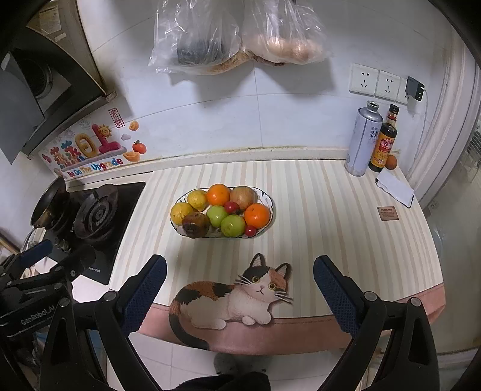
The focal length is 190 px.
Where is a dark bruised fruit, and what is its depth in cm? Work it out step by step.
Location: (195, 224)
Endpoints: (196, 212), (196, 238)
Span in the image = 238 - 212 = 26 px
Physical span ≈ 6.0 cm
Depth = focal length × physical span / span in the image = 190 × 6.0 / 26 = 43.8 cm
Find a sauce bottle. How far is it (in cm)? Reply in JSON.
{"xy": [384, 141], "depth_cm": 42.1}
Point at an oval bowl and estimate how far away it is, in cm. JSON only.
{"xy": [269, 203], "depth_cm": 47.5}
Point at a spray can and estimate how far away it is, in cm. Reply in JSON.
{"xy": [362, 141], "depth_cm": 42.1}
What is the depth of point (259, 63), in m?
0.363
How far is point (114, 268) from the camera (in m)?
0.442
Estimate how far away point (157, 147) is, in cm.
60.2
